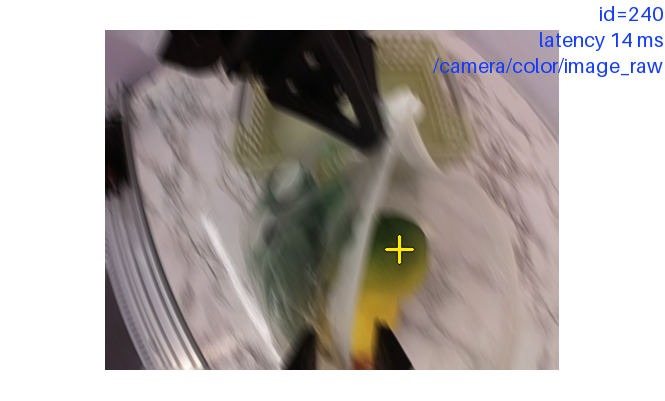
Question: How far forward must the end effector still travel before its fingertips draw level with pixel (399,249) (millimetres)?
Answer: 72 millimetres

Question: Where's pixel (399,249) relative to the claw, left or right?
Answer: Right

